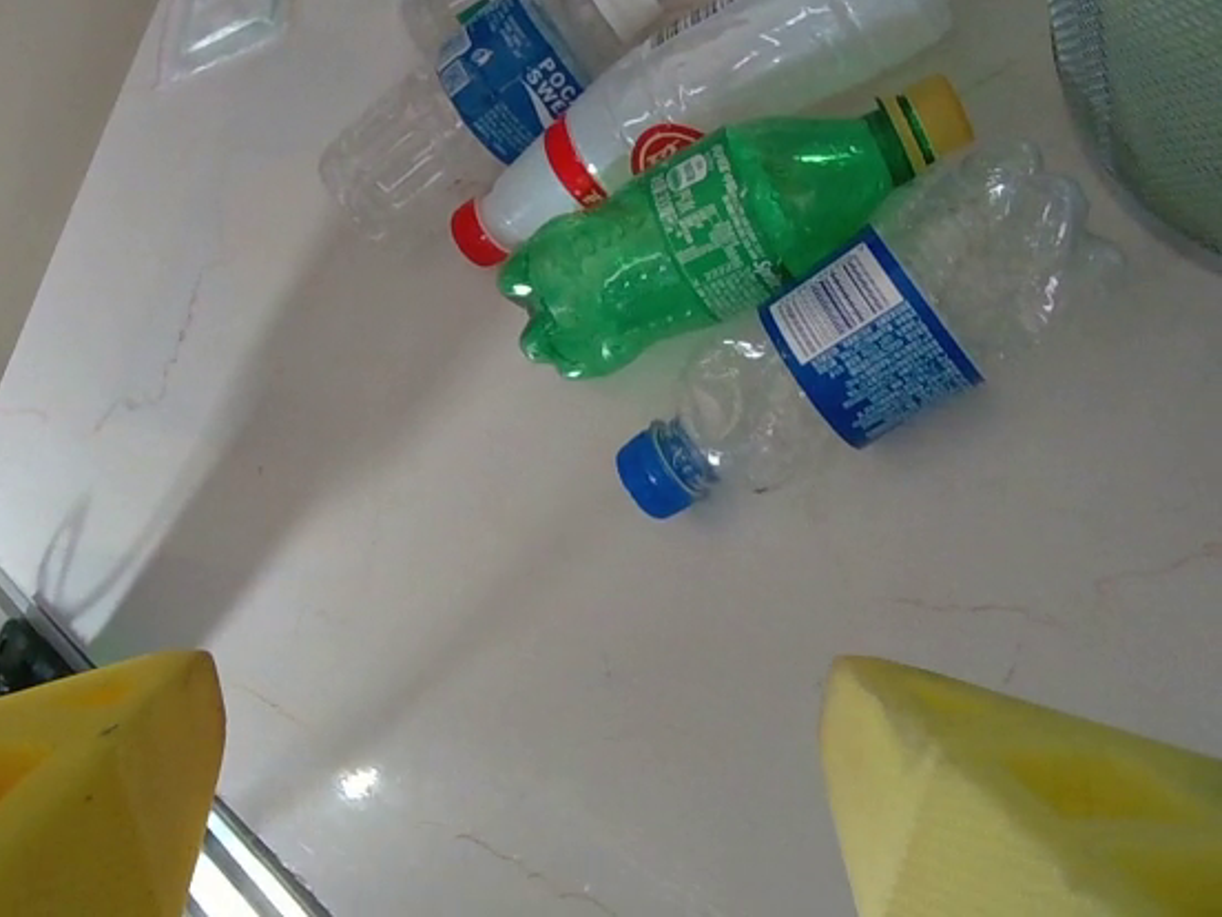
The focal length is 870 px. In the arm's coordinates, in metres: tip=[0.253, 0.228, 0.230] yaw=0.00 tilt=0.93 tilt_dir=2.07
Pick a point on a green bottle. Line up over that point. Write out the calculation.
Green bottle: at (713, 242)
Where the gripper would land: (901, 680)
Offset right in the picture ≈ -0.030 m
Offset up in the picture ≈ 0.133 m
Picture right, in the arm's axes = (cos(yaw), sin(yaw)) = (cos(0.00), sin(0.00)) = (1.000, 0.000)
Picture up, in the arm's axes = (-sin(yaw), cos(yaw)) = (0.000, 1.000)
Move = offset right × picture right + offset up × picture up = -0.030 × (1.000, 0.000) + 0.133 × (0.000, 1.000) = (-0.030, 0.133) m
Target = tip + move = (0.253, 0.228) + (-0.030, 0.133) = (0.223, 0.361) m
Length of the move = √((-0.030)² + 0.133²) = 0.136 m
Lined up before the move (within 0.02 m)? 0.136 ≥ 0.02, so no
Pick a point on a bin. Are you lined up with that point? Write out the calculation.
Bin: at (1134, 34)
Where the gripper would land: (901, 680)
Offset right in the picture ≈ 0.080 m
Offset up in the picture ≈ 0.125 m
Picture right, in the arm's axes = (cos(yaw), sin(yaw)) = (cos(0.00), sin(0.00)) = (1.000, 0.000)
Picture up, in the arm's axes = (-sin(yaw), cos(yaw)) = (0.000, 1.000)
Move = offset right × picture right + offset up × picture up = 0.080 × (1.000, 0.000) + 0.125 × (0.000, 1.000) = (0.080, 0.125) m
Target = tip + move = (0.253, 0.228) + (0.080, 0.125) = (0.333, 0.353) m
Length of the move = √(0.080² + 0.125²) = 0.148 m
Lined up (within 0.02 m)? 0.148 ≥ 0.02, so no
